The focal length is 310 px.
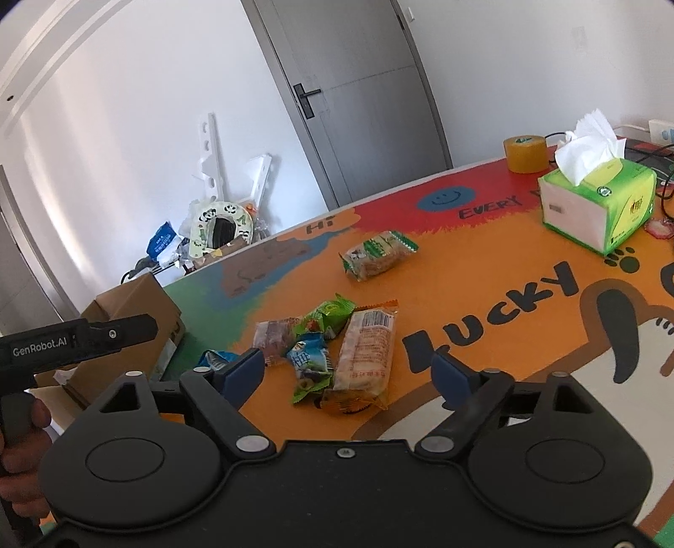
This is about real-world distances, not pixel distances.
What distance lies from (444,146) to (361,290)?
1858 mm

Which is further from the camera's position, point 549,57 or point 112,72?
point 112,72

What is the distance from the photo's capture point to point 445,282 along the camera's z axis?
0.303 meters

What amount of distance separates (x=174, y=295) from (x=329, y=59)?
169.8cm

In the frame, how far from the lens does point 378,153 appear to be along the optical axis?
6.221ft

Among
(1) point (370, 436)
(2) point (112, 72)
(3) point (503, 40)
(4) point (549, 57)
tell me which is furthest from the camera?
(2) point (112, 72)

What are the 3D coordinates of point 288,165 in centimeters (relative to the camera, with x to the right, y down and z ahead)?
(-36.0, -70.4, 187.6)

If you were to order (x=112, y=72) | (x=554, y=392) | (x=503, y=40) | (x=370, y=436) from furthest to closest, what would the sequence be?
(x=112, y=72) → (x=503, y=40) → (x=370, y=436) → (x=554, y=392)

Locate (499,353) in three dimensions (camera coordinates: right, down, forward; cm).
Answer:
(11.4, 5.5, 21.0)

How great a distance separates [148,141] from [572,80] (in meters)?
2.274

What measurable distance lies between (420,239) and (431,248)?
3.2cm

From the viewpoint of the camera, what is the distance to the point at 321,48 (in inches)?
60.13

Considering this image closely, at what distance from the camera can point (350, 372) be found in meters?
0.217

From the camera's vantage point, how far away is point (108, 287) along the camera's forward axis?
2.173 meters

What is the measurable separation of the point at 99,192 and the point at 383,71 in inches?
86.14

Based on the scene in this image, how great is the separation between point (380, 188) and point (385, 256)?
5.796ft

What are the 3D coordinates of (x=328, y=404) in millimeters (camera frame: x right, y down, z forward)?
(-12, 92, 219)

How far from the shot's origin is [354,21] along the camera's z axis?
4.744ft

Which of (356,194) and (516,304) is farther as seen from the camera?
(356,194)

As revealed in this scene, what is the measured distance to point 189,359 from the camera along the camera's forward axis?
352 mm

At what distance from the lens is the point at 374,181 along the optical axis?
198.5 cm

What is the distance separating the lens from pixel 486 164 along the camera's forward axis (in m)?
0.542

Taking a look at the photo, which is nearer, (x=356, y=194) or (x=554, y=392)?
(x=554, y=392)
